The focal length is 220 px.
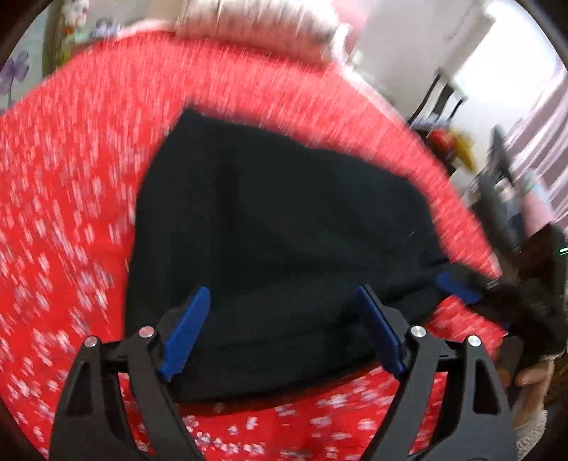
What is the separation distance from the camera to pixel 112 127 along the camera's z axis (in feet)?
0.631

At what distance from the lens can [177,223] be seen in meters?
0.125

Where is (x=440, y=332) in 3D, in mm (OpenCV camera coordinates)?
(189, 121, 191)

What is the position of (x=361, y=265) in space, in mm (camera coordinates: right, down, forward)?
(59, 25, 157)

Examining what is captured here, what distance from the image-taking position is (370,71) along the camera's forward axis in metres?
1.316

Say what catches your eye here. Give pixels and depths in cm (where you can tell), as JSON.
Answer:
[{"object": "red flowered bedspread", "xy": [71, 212]}, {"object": "black pants", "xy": [284, 231], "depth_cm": 14.4}]

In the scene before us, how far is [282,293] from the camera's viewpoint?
0.421 feet

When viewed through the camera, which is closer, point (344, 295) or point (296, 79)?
point (344, 295)

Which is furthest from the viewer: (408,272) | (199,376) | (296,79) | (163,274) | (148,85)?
(296,79)

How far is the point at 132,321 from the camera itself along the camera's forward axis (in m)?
0.095

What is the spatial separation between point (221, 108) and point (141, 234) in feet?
0.863

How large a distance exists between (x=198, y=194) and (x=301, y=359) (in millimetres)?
122

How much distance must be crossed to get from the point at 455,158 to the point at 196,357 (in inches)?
69.38

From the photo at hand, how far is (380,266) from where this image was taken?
0.163 meters

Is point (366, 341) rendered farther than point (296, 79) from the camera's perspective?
No

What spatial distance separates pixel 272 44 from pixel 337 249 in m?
0.880

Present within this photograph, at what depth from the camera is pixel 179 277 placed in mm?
115

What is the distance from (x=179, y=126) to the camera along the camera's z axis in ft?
0.518
